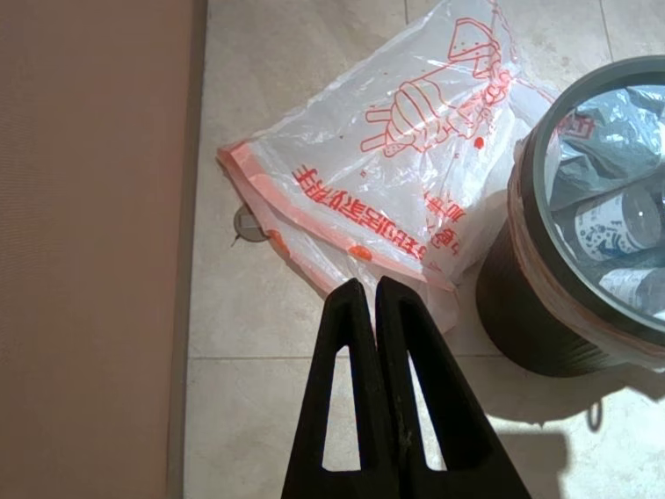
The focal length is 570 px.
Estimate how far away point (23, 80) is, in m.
0.32
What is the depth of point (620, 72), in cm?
49.6
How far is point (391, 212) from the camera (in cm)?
71.3
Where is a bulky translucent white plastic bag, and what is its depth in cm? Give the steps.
Position in the image: (372, 177)
Edge pixels: (294, 265), (550, 95)
Span in pixels = sqrt((550 - 294)^2 + (265 - 95)^2) = 307 px
Actual span ≈ 40.6 cm
Distance = focal length * actual span / span in pixels = 570 * 40.6 / 307 = 75.4 cm
